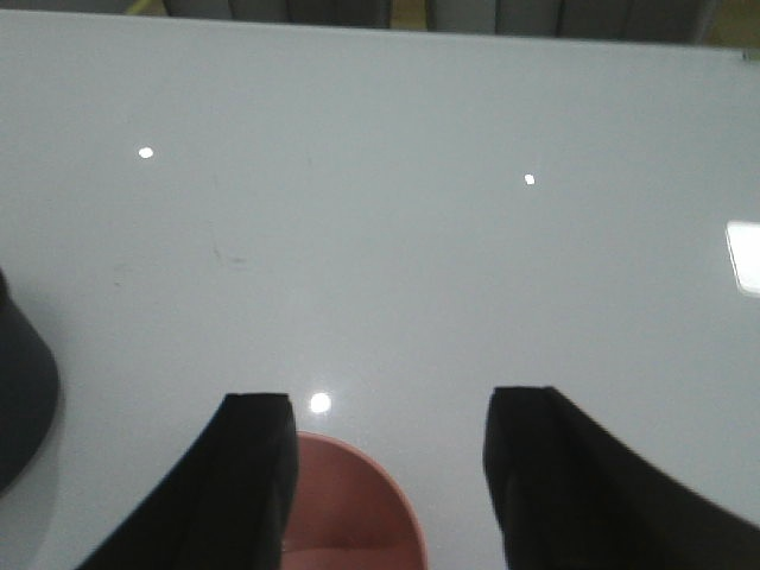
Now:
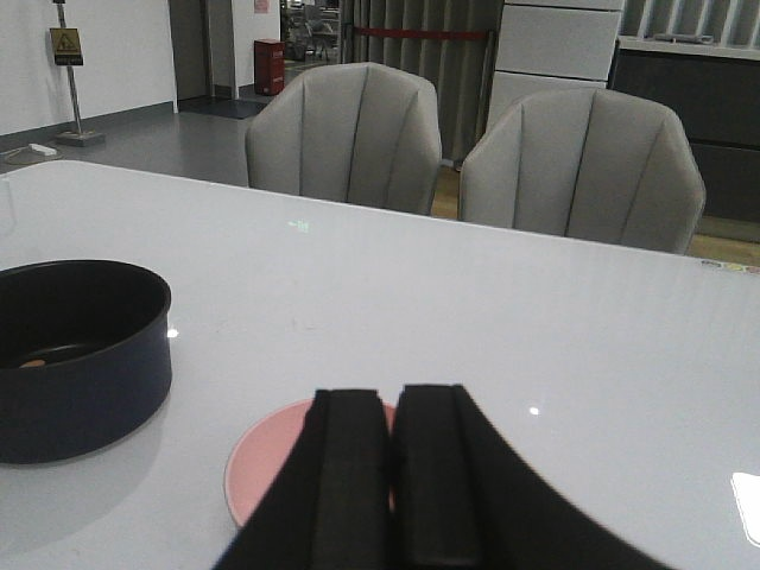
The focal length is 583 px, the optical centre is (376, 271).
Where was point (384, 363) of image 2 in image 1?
[336, 310]
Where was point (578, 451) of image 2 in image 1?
hidden
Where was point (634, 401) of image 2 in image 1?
[657, 325]
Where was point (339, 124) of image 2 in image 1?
out of view
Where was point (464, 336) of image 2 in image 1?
[438, 246]
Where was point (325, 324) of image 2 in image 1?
[259, 253]
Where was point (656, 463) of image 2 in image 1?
[686, 427]
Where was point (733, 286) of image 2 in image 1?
out of view
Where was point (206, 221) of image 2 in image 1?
[95, 92]
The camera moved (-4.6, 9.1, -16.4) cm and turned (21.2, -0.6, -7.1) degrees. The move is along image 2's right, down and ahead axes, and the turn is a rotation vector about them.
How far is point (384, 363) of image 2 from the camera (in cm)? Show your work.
In image 1: (336, 310)
Lens distortion: small
Corrected for the turn = (336, 310) rotated by (-21.2, 0.6, 7.1) degrees = (319, 537)
Disparity in y = 537 - 363 = 174 px
Pixels from centre = 537 - 271 = 266 px
Depth = (focal length * move down - pixels from centre * move ahead) / disparity = (583 * 9.1 - 266 * (-16.4)) / 174 = (5305.3 - (-4362.4)) / 174 = 9667.7 / 174 = 55.6 cm
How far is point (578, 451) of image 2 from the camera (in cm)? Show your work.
In image 1: hidden, so can't triangulate
Depth: about 46.5 cm
